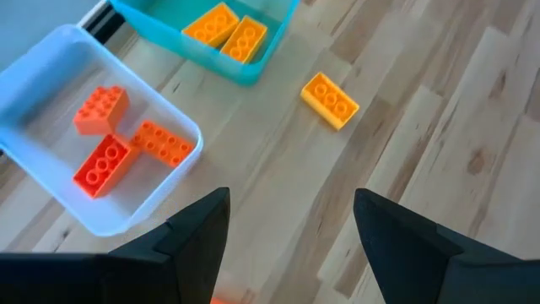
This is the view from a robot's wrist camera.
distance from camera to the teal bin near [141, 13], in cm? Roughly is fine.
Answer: The depth is 28 cm.
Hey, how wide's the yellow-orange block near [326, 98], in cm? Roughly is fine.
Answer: I'd estimate 4 cm.
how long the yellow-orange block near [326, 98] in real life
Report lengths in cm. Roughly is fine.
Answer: 7 cm.
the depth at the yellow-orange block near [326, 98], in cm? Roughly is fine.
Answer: It's 33 cm away.
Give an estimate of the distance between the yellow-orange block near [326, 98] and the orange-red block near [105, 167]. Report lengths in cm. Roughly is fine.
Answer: I get 26 cm.
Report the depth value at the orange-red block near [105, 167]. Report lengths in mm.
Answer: Looks like 282 mm.
